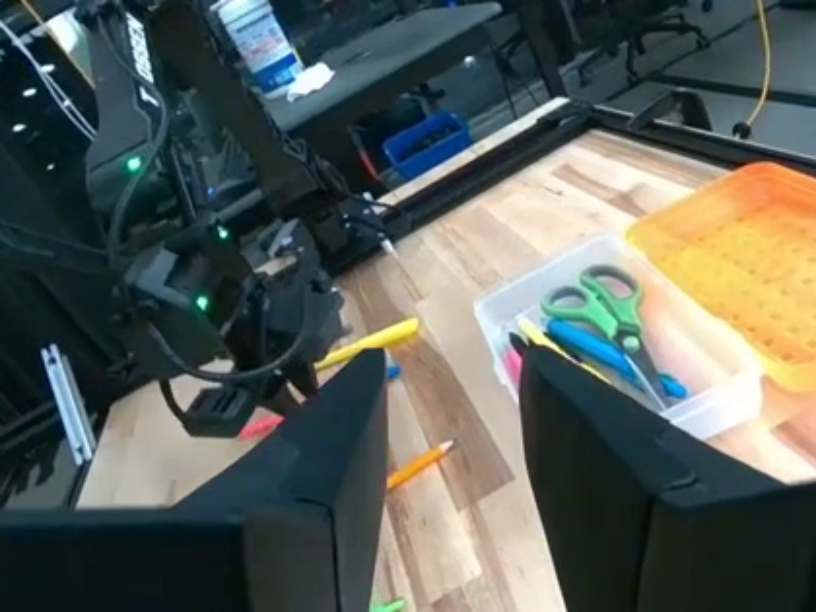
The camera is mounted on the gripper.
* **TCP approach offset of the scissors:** 34.5 cm
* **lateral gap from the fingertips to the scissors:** 13.9 cm to the right
